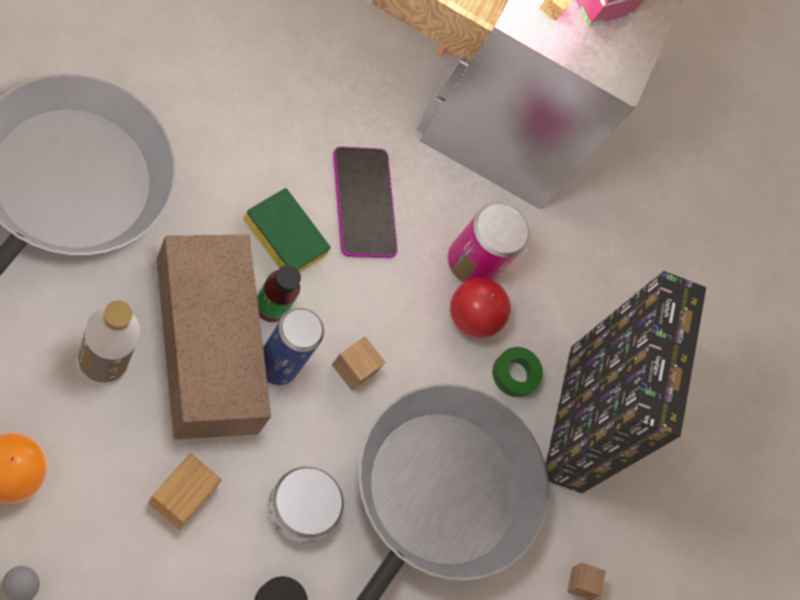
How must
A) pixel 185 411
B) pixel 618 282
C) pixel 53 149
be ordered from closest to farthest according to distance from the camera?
pixel 185 411
pixel 53 149
pixel 618 282

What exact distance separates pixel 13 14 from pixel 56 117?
0.154 m

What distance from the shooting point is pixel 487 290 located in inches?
69.31

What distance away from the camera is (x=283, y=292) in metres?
1.664

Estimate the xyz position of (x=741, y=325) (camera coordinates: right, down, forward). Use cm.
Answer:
(46.9, 3.5, 193.9)

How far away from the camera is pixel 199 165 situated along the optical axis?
1.785 metres

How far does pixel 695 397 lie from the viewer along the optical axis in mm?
1876

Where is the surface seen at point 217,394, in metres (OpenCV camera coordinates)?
(-0.207, 0.107, 1.604)

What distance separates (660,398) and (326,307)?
0.446m

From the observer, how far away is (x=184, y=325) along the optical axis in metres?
1.623

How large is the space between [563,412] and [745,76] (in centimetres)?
65.1

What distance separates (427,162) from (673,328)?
1.500 ft

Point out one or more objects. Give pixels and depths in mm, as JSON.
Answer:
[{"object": "ball", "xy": [20, 583], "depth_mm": 1502}, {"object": "phone", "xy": [364, 202], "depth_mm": 1826}]

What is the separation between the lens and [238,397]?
5.284 ft

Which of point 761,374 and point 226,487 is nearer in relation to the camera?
point 226,487

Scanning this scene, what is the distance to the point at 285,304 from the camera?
1.682 m

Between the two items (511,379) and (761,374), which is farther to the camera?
(761,374)

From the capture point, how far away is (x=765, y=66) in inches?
83.45
